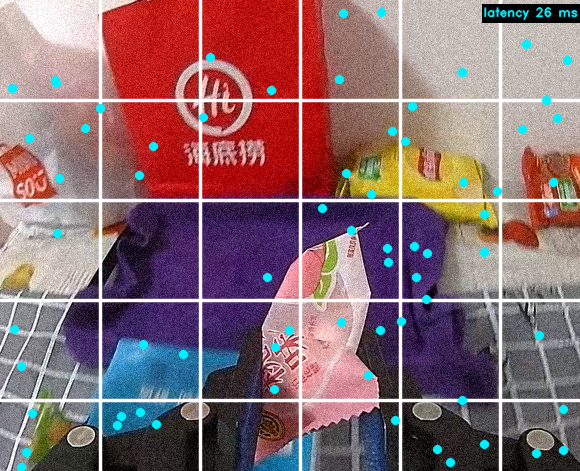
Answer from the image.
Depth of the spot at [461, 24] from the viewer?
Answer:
367 mm
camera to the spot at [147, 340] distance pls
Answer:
321 mm
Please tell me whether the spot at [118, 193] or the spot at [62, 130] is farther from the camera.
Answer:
the spot at [118, 193]
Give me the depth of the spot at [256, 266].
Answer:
387 mm
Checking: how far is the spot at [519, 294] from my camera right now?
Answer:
310 mm
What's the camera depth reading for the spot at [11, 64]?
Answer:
305 mm
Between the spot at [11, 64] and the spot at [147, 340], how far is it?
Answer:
340 mm
